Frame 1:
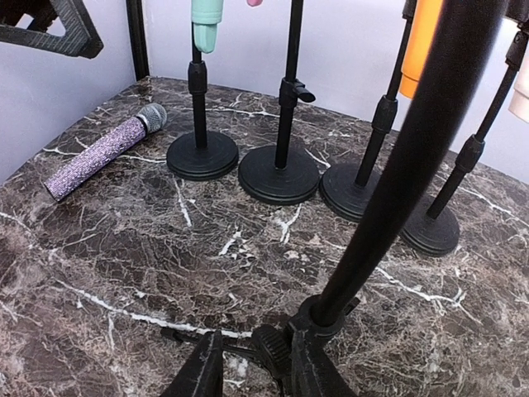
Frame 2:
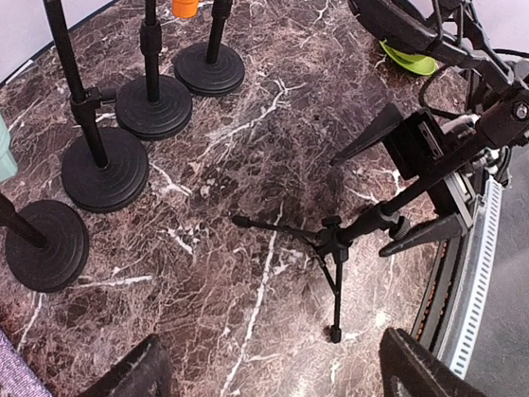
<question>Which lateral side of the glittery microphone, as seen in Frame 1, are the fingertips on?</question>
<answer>Right</answer>
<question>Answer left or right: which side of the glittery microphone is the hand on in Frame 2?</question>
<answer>Right</answer>
